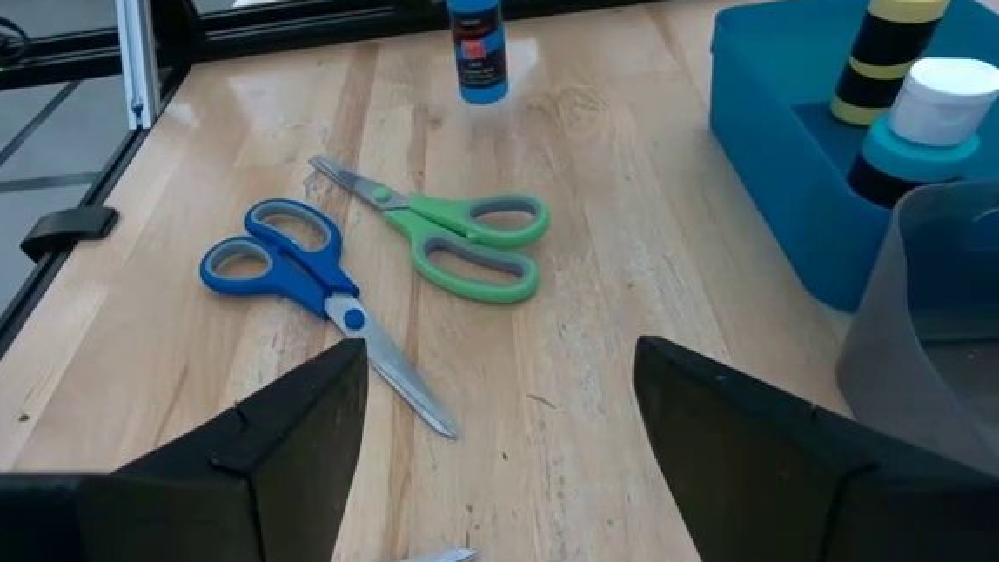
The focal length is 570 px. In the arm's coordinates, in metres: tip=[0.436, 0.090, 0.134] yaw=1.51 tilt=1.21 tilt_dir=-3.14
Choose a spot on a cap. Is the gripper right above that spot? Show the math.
Cap: pixel (951, 87)
Going straight down, the gripper lands: below the picture
Error right in the picture ≈ 0.164 m
Error up in the picture ≈ 0.117 m
Picture right, in the arm's axes = (cos(yaw), sin(yaw)) = (cos(1.51), sin(1.51)) = (0.061, 0.998)
Picture up, in the arm's axes = (-sin(yaw), cos(yaw)) = (-0.998, 0.061)
Move = error right · picture right + error up · picture up = 0.164 · (0.061, 0.998) + 0.117 · (-0.998, 0.061) = (-0.107, 0.171) m
Goal = tip + move = (0.436, 0.090) + (-0.107, 0.171) = (0.329, 0.261) m
Length of the move = √((-0.107)² + 0.171²) = 0.202 m
Lined up (within 0.02 m)? 0.202 ≥ 0.02, so no
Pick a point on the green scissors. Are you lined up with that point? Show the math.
Green scissors: pixel (435, 221)
Going straight down, the gripper lands: below the picture
Error right in the picture ≈ -0.033 m
Error up in the picture ≈ 0.183 m
Picture right, in the arm's axes = (cos(yaw), sin(yaw)) = (cos(1.51), sin(1.51)) = (0.061, 0.998)
Picture up, in the arm's axes = (-sin(yaw), cos(yaw)) = (-0.998, 0.061)
Move = error right · picture right + error up · picture up = -0.033 · (0.061, 0.998) + 0.183 · (-0.998, 0.061) = (-0.185, -0.022) m
Goal = tip + move = (0.436, 0.090) + (-0.185, -0.022) = (0.251, 0.068) m
Length of the move = √((-0.185)² + (-0.022)²) = 0.186 m
Lined up (within 0.02 m)? 0.186 ≥ 0.02, so no
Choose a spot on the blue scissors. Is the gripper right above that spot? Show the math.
Blue scissors: pixel (305, 275)
Going straight down, the gripper lands: below the picture
Error right in the picture ≈ -0.106 m
Error up in the picture ≈ 0.155 m
Picture right, in the arm's axes = (cos(yaw), sin(yaw)) = (cos(1.51), sin(1.51)) = (0.061, 0.998)
Picture up, in the arm's axes = (-sin(yaw), cos(yaw)) = (-0.998, 0.061)
Move = error right · picture right + error up · picture up = -0.106 · (0.061, 0.998) + 0.155 · (-0.998, 0.061) = (-0.161, -0.096) m
Goal = tip + move = (0.436, 0.090) + (-0.161, -0.096) = (0.275, -0.006) m
Length of the move = √((-0.161)² + (-0.096)²) = 0.187 m
Lined up (within 0.02 m)? 0.187 ≥ 0.02, so no
